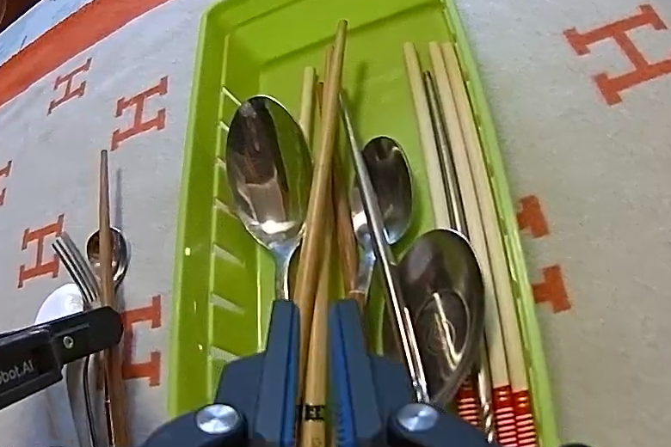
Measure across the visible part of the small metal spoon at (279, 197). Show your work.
True span ≈ 3.1 cm
Opposite edges: (231, 197), (308, 197)
Apparent span = 308 - 231 = 77 px
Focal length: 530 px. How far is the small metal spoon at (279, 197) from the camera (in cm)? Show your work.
Depth = focal length × true span / apparent span = 530 × 3.1 / 77 = 21.3 cm
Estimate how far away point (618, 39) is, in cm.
19.2
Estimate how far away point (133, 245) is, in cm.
26.8
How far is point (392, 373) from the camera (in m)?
0.094
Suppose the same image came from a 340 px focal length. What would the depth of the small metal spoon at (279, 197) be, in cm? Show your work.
Depth = focal length × true span / apparent span = 340 × 3.1 / 77 = 13.7 cm
